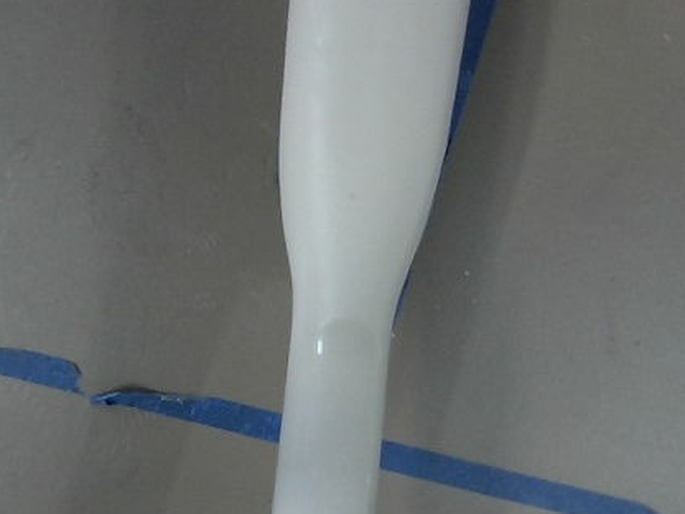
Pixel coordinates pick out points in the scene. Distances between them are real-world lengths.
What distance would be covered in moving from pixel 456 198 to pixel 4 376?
0.481ft

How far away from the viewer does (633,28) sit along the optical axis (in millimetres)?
221

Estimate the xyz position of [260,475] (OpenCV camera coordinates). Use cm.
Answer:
(-2.6, 7.0, 24.0)

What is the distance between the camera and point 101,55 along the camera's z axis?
0.691ft

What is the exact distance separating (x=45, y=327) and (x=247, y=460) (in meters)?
0.075

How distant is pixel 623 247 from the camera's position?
235mm

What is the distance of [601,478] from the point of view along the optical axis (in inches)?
9.86

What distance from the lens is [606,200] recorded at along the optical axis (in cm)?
23.1

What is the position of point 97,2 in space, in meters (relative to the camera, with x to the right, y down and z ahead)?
(-0.067, -0.070, 0.208)

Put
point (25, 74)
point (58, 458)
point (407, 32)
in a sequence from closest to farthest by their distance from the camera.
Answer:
point (407, 32), point (25, 74), point (58, 458)

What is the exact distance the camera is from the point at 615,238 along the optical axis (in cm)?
23.4

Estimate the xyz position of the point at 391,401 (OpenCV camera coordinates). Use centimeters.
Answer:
(1.5, 4.5, 23.8)

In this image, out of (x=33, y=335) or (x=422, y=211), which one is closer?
(x=422, y=211)

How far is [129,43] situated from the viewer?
8.29 inches

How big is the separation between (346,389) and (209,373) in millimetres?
77

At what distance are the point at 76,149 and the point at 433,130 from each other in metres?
0.106

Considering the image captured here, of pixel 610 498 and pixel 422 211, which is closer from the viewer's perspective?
pixel 422 211

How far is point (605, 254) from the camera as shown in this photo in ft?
0.770

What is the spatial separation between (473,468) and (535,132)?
0.106 m

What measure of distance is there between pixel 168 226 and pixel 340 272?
7.2 cm

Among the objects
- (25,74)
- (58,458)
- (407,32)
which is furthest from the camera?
(58,458)

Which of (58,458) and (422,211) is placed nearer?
(422,211)

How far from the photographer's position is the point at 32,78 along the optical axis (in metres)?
0.210
